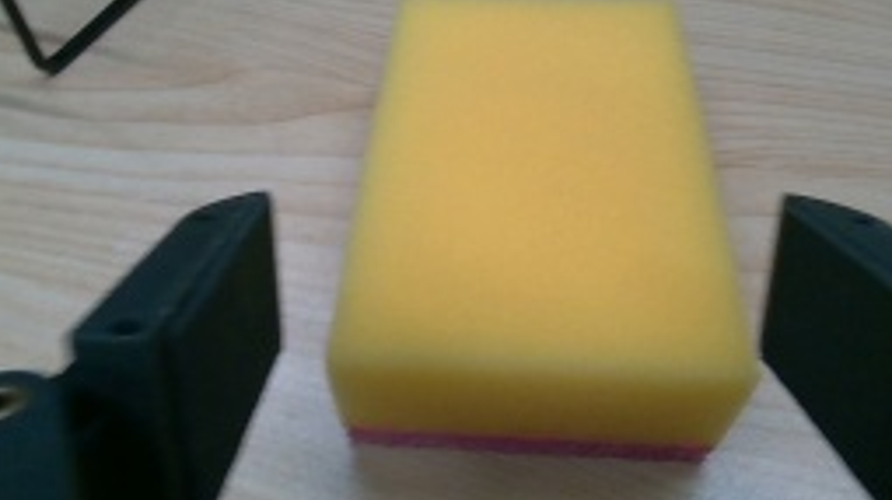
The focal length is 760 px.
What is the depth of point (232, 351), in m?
0.08
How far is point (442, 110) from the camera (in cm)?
16.4
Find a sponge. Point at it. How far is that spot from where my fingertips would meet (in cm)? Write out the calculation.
Where the fingertips would meet: pixel (520, 260), depth ≈ 11.2 cm
Sponge: pixel (540, 330), depth ≈ 12.7 cm
Forward = object depth − fingertip depth = 12.7 − 11.2 = 1.5 cm
Right of the fingertips ≈ 0.5 cm
Down from the fingertips ≈ 1.3 cm
Total distance = √(forward² + right² + down²) = √(1.5² + 0.5² + 1.3²) = 2.0 cm
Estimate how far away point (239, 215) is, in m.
0.09
